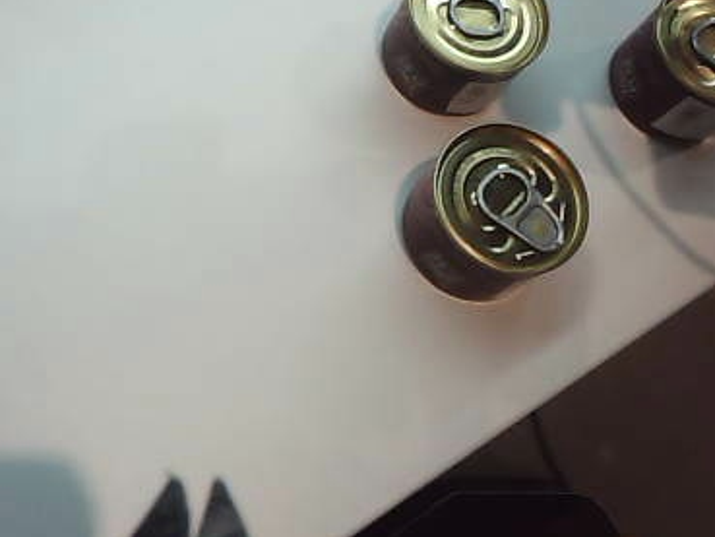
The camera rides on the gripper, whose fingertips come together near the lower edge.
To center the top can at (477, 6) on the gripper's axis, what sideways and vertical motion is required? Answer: Right 7.9 cm, down 2.6 cm.
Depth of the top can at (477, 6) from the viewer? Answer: 32.1 cm.
